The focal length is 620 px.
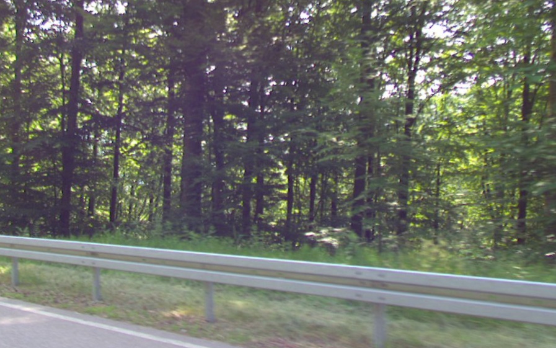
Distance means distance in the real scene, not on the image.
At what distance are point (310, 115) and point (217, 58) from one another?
11.8 ft

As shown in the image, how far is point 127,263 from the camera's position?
24.5ft

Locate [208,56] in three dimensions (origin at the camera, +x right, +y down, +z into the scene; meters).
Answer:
(-2.16, -3.52, 18.94)

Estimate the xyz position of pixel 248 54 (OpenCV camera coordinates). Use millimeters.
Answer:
(-924, -3536, 19007)

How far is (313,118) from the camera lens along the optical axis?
20462 millimetres

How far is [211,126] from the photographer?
65.8ft

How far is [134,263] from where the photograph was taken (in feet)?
24.5

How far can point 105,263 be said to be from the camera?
771cm

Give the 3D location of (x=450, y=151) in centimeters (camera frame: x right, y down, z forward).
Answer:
(311, -39, 1196)

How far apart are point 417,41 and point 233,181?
12017mm

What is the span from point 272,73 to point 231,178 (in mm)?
5101

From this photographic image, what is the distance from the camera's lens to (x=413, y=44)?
27.1 metres

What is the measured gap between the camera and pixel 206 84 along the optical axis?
20837mm

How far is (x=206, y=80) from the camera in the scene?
21.0 metres

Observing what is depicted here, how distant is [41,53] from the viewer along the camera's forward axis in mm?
22057
